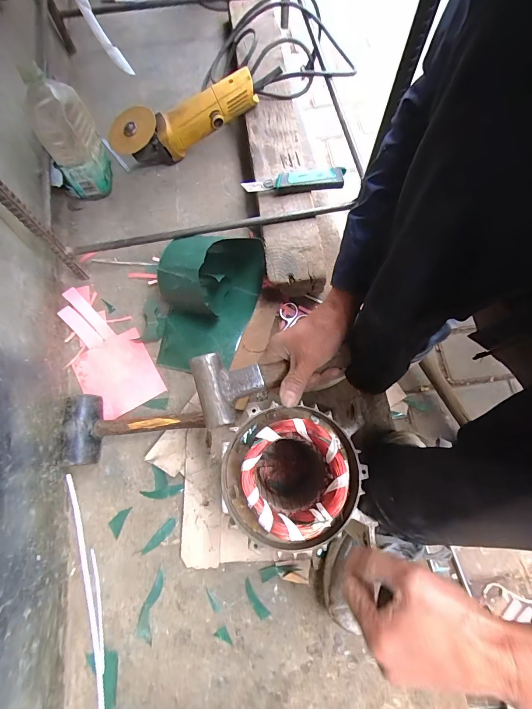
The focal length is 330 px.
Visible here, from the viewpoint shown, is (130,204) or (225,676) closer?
(225,676)

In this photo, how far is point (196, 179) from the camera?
668 millimetres

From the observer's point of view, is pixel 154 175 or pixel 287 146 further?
pixel 154 175

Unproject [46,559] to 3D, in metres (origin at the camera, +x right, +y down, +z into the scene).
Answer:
(-0.286, 0.268, 0.427)

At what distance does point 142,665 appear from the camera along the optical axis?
0.44 metres

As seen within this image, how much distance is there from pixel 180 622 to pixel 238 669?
0.323 feet

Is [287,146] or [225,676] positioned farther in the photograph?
[287,146]

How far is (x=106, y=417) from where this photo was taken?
53.7 centimetres

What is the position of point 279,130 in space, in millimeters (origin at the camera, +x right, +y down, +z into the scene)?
(25, -424, 618)

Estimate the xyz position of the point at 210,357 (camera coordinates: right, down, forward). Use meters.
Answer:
(-0.068, 0.004, 0.399)

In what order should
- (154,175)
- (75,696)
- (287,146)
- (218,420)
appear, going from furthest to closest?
(154,175) > (287,146) > (75,696) > (218,420)

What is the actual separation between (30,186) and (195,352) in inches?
15.52

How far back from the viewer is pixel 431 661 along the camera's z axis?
23.4 cm

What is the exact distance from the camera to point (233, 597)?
464mm

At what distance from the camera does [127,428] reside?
0.49m

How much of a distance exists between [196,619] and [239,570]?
8.3cm

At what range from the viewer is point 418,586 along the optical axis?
249 mm

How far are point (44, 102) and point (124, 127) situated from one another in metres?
0.14

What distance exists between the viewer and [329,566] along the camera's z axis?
1.509 ft

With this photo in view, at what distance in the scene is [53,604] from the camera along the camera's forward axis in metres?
0.42

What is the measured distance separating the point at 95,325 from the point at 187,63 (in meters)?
0.71

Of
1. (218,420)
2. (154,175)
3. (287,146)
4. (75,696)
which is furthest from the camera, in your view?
(154,175)

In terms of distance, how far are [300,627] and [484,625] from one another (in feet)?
1.01
